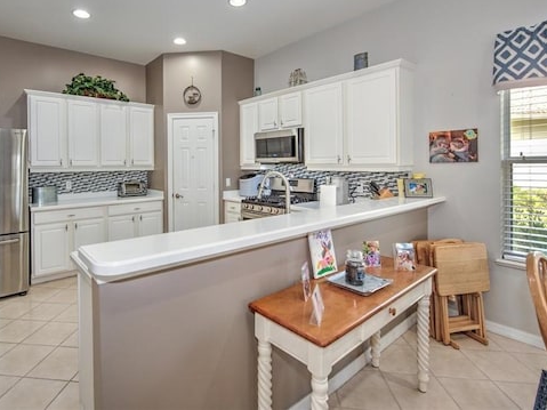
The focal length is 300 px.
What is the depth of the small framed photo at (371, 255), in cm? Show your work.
Opposite edges: (370, 240), (373, 267)
Actual span ~ 17.0 cm
Apparent span = sqrt((373 - 370)**2 + (267 - 240)**2) = 27 px
Distance from the camera = focal length * actual span / apparent span = 300 * 17.0 / 27 = 188.9 cm
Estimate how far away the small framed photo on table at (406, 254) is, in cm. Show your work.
Opposite edges: (405, 242), (405, 270)
Actual span ~ 16.9 cm
Apparent span = 270 - 242 = 28 px
Distance from the camera = focal length * actual span / apparent span = 300 * 16.9 / 28 = 181.1 cm
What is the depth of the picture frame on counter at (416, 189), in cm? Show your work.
Opposite edges: (404, 187), (432, 187)
Actual span ~ 25.4 cm
Apparent span = 432 - 404 = 28 px
Distance from the camera = focal length * actual span / apparent span = 300 * 25.4 / 28 = 272.1 cm
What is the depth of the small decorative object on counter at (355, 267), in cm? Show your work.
Opposite edges: (355, 249), (355, 286)
Actual span ~ 18.9 cm
Apparent span = 286 - 249 = 37 px
Distance from the camera = focal length * actual span / apparent span = 300 * 18.9 / 37 = 153.2 cm
